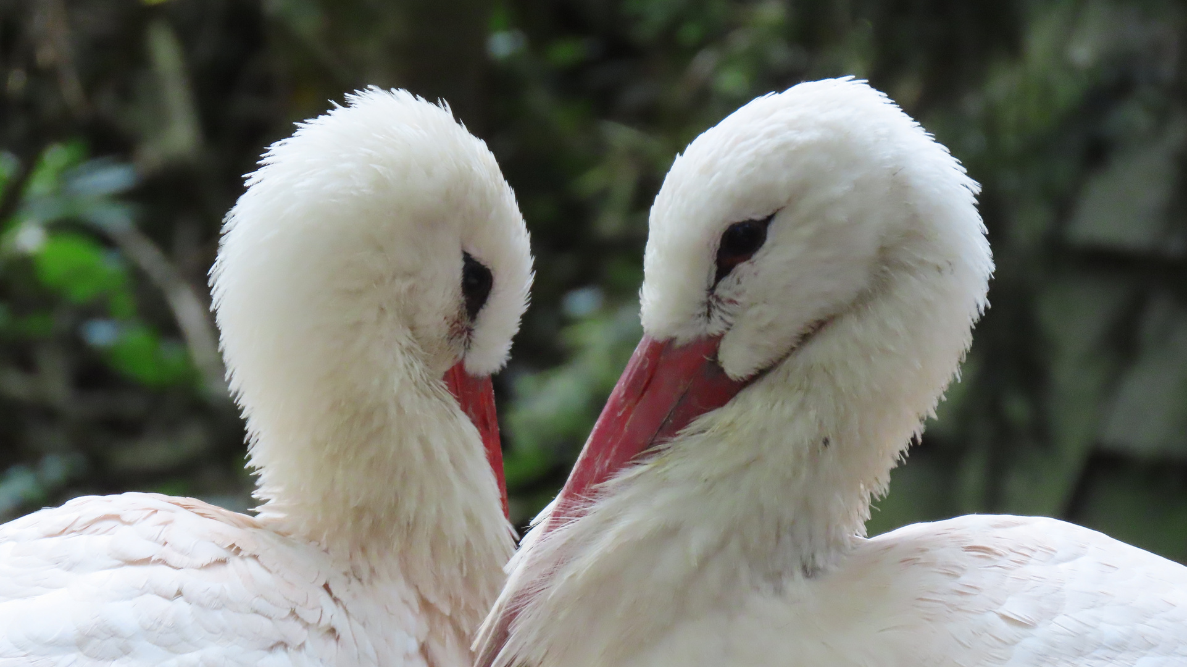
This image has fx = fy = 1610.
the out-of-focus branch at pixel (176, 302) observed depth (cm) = 106.3
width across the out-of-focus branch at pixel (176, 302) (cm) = 2.0
